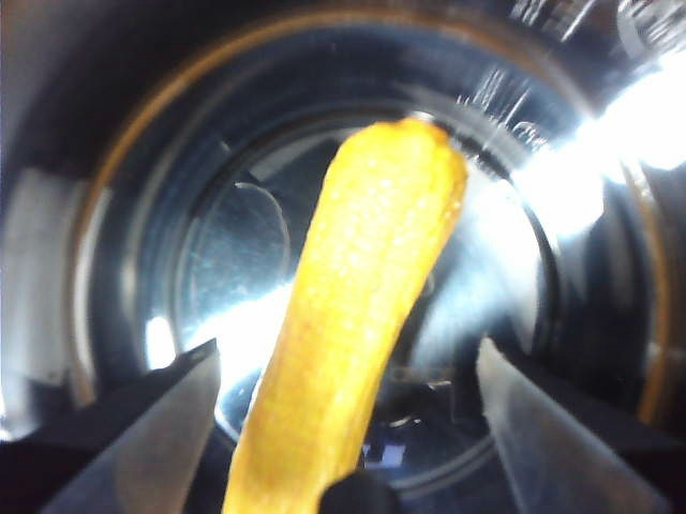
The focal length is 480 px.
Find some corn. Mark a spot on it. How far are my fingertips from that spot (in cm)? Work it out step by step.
Where the fingertips would meet: pixel (351, 348), depth ≈ 13.4 cm
Corn: pixel (389, 203), depth ≈ 12.2 cm
Forward = object depth − fingertip depth = 12.2 − 13.4 = -1.2 cm
Right of the fingertips ≈ 1.0 cm
Down from the fingertips ≈ -3.9 cm
Straight-line distance = √(forward² + right² + down²) = √((-1.2)² + 1.0² + (-3.9)²) = 4.2 cm
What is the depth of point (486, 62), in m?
0.14
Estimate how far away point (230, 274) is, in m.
0.18
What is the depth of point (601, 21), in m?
0.11
